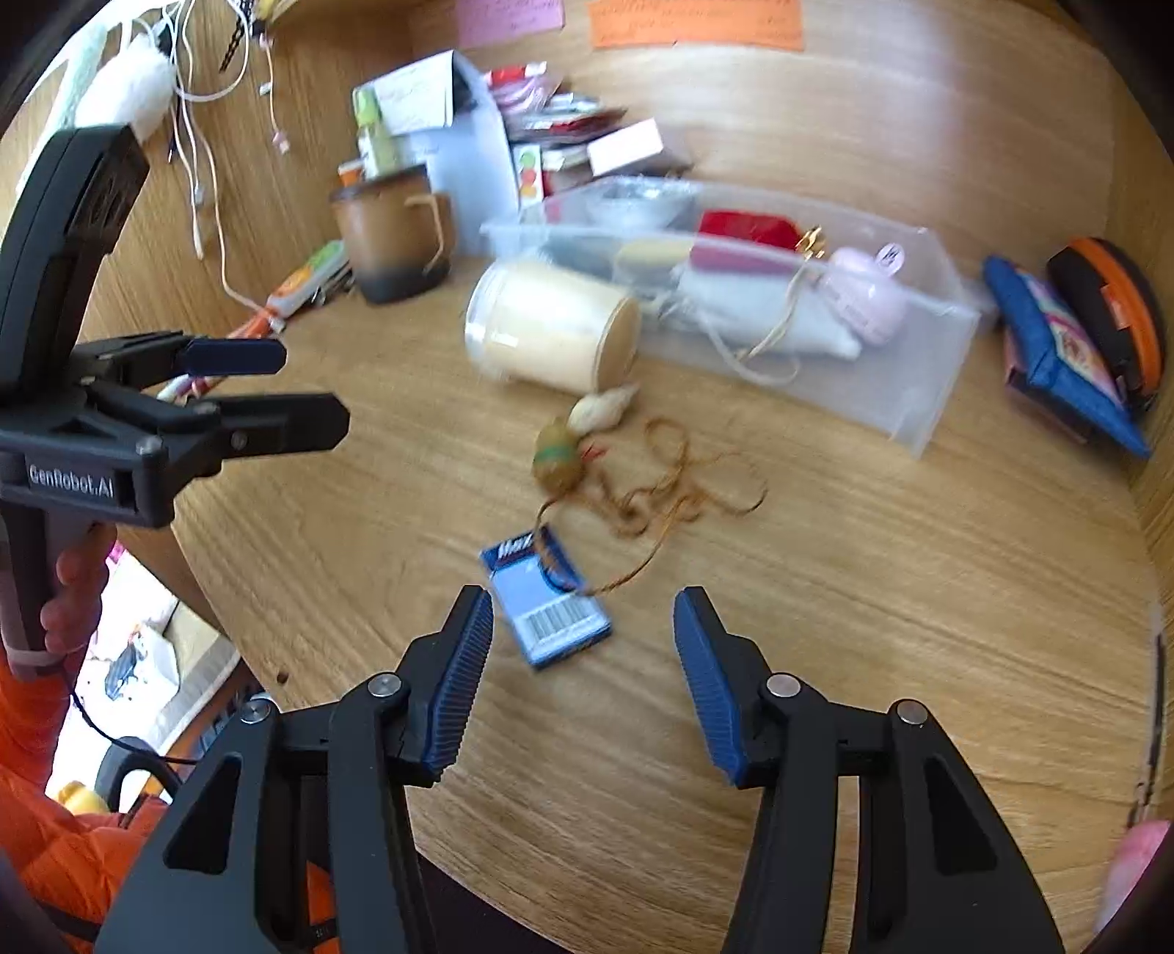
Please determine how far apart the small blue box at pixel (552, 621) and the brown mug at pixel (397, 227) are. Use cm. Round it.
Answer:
33 cm or so.
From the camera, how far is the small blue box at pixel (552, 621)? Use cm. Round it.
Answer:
It's roughly 13 cm from the lens.
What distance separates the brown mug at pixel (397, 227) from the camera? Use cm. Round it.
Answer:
30 cm, roughly.
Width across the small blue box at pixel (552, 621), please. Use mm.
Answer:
Somewhere near 27 mm.
